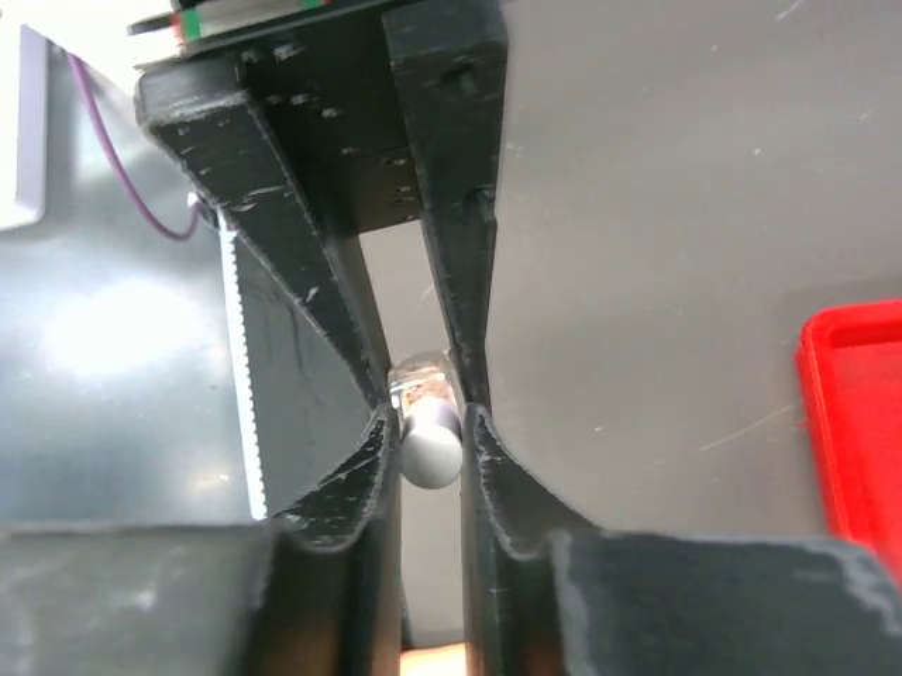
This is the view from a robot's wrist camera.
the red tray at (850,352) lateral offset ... 31.1 centimeters to the right
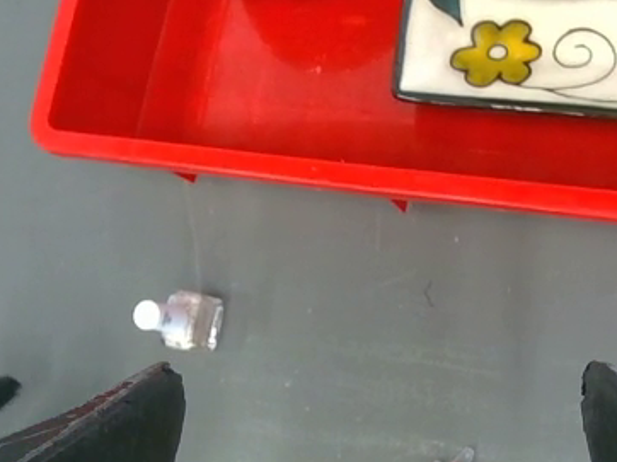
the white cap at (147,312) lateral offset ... 13.6 centimeters to the left
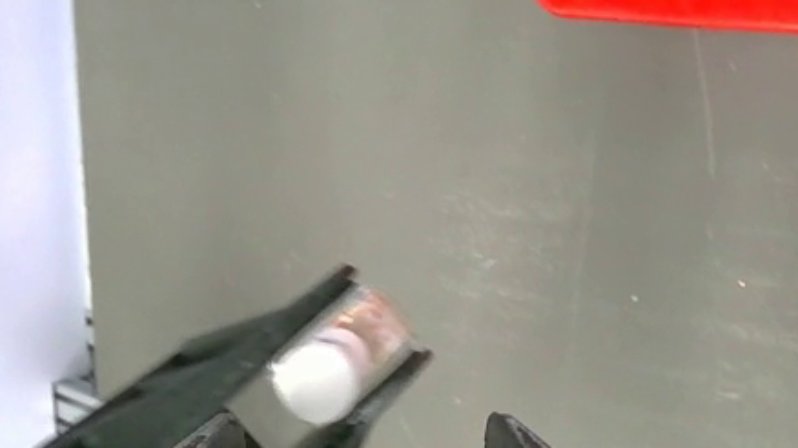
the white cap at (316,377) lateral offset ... 1.1 centimeters to the left
